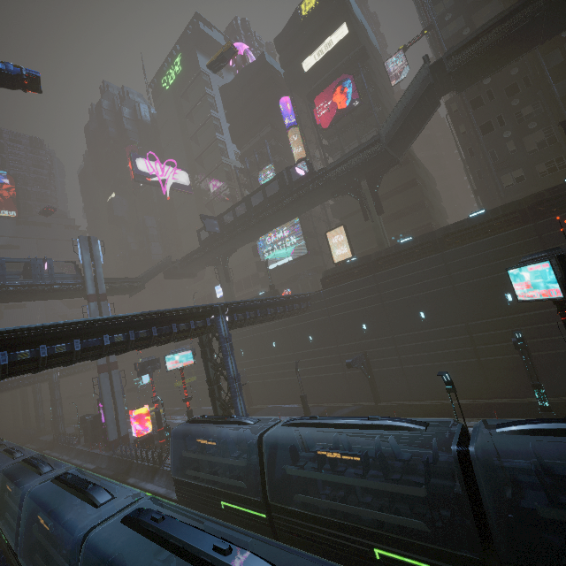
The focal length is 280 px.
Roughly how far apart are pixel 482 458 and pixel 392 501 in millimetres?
4376

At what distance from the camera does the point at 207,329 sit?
2066 cm

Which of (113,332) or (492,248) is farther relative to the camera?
(492,248)

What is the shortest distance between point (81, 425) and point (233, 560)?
4818 centimetres

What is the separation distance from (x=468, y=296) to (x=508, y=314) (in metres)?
2.84

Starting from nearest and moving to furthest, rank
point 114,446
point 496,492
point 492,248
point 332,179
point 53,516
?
point 496,492 < point 53,516 < point 492,248 < point 332,179 < point 114,446

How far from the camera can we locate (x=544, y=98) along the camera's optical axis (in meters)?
27.0

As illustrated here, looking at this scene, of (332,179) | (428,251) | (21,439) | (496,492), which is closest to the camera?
(496,492)

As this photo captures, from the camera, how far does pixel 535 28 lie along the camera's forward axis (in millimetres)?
21375

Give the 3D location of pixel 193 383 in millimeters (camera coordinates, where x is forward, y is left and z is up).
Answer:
(45250, 14353, -16050)

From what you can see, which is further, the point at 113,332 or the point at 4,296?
the point at 4,296

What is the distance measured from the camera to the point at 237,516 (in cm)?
1370

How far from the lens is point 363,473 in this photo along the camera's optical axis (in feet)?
33.0

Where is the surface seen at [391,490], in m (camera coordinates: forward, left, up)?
(9.20, -3.52, -6.74)

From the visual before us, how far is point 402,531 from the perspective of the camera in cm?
938

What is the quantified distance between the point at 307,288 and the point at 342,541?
35.6m

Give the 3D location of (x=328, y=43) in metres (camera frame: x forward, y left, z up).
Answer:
(40.28, -6.48, 34.05)

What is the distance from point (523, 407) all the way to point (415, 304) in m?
9.89

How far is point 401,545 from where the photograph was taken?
29.0 feet

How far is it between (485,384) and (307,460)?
703 inches

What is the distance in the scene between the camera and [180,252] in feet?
261

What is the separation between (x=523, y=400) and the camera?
2030 centimetres
